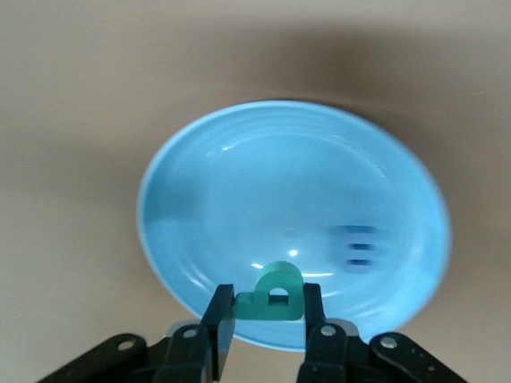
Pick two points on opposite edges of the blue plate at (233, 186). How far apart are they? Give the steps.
Actual size ≈ 19.0 cm
Edge pixels: (139, 193), (450, 237)
Size in the image = √((450 − 139)² + (237 − 193)²) = 314 px
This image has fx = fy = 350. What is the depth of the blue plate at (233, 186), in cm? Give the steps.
Distance from the camera = focal length × actual size ÷ size in the image = 350 × 19.0 ÷ 314 = 21.2 cm
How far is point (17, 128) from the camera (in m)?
0.237
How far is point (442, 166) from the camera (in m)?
0.209
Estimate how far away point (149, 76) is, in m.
0.208
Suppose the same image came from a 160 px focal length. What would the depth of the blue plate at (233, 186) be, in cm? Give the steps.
Distance from the camera = focal length × actual size ÷ size in the image = 160 × 19.0 ÷ 314 = 9.7 cm
